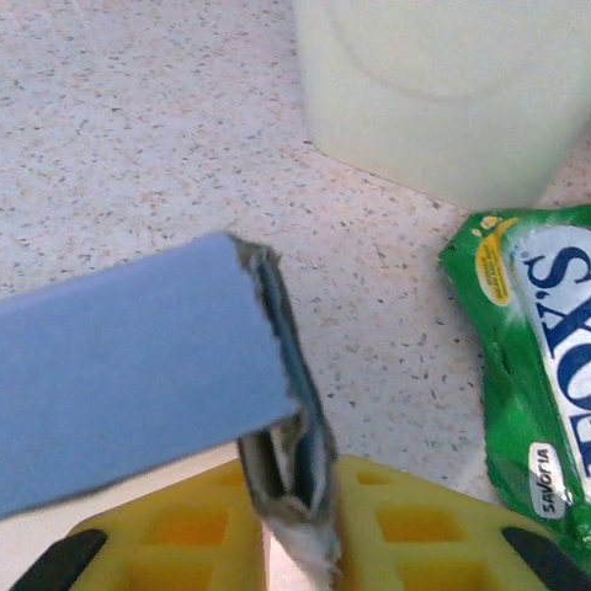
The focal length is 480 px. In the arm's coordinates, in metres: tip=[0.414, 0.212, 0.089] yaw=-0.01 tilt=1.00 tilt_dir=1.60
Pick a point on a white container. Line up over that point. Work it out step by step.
White container: pixel (458, 99)
Where the gripper would land: (299, 479)
Gap right in the image ~ 0.057 m
Gap up in the image ~ 0.130 m
Image right, in the arm's axes = (cos(yaw), sin(yaw)) = (cos(-0.01), sin(-0.01)) = (1.000, -0.010)
Image up, in the arm's axes = (-sin(yaw), cos(yaw)) = (0.010, 1.000)
Move = gap right * image right + gap up * image up = 0.057 * (1.000, -0.010) + 0.130 * (0.010, 1.000) = (0.058, 0.129) m
New position = tip + move = (0.414, 0.212) + (0.058, 0.129) = (0.472, 0.341) m
Distance to move = sqrt(0.058**2 + 0.129**2) = 0.141 m
Lined up already (within 0.02 m)? 0.141 >= 0.02, so no
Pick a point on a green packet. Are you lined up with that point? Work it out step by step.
Green packet: pixel (570, 294)
Where the gripper would land: (299, 479)
Gap right in the image ~ 0.090 m
Gap up in the image ~ 0.067 m
Image right, in the arm's axes = (cos(yaw), sin(yaw)) = (cos(-0.01), sin(-0.01)) = (1.000, -0.010)
Image up, in the arm's axes = (-sin(yaw), cos(yaw)) = (0.010, 1.000)
Move = gap right * image right + gap up * image up = 0.090 * (1.000, -0.010) + 0.067 * (0.010, 1.000) = (0.091, 0.066) m
New position = tip + move = (0.414, 0.212) + (0.091, 0.066) = (0.505, 0.278) m
Distance to move = sqrt(0.091**2 + 0.066**2) = 0.112 m
Lined up (within 0.02 m)? 0.112 >= 0.02, so no
